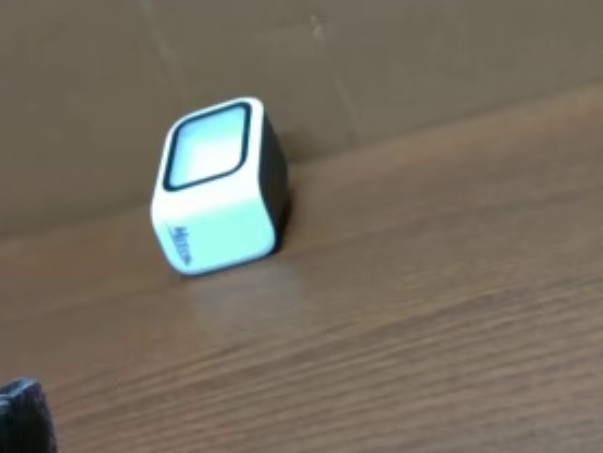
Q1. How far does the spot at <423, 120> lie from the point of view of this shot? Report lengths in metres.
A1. The depth is 0.636 metres.

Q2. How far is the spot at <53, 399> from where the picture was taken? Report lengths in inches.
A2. About 19.6 inches from the camera.

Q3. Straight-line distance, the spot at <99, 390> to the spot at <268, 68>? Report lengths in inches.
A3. I get 12.3 inches.

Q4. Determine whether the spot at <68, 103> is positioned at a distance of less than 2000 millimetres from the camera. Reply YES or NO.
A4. YES

